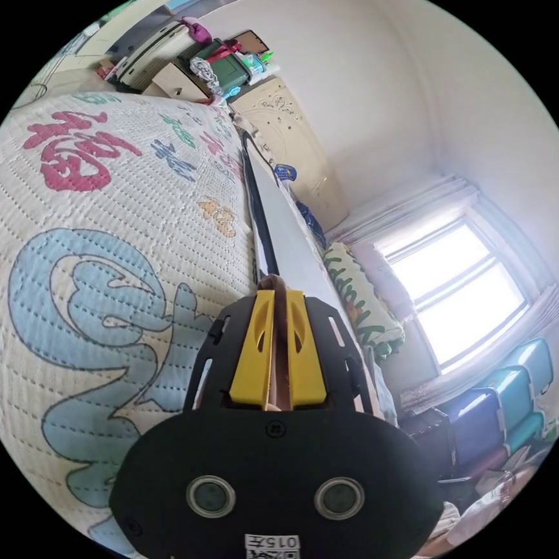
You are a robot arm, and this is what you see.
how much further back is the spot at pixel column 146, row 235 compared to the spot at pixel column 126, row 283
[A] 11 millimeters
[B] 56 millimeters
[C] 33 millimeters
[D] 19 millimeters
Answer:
[C]
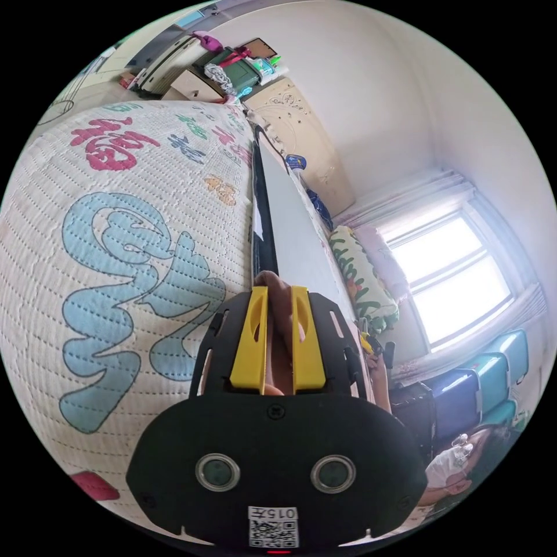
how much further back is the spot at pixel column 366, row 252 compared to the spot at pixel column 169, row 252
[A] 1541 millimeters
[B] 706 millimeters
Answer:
[A]
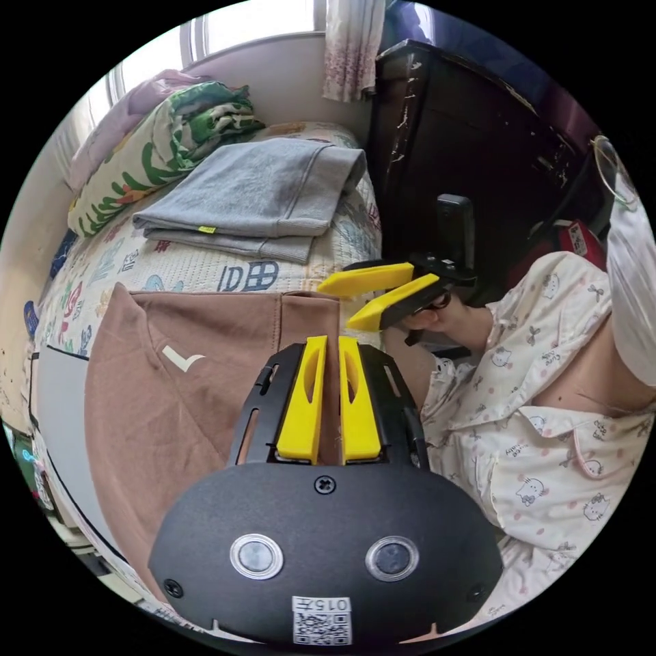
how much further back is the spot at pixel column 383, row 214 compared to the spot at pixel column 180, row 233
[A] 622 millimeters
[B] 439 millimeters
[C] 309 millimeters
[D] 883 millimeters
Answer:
[C]
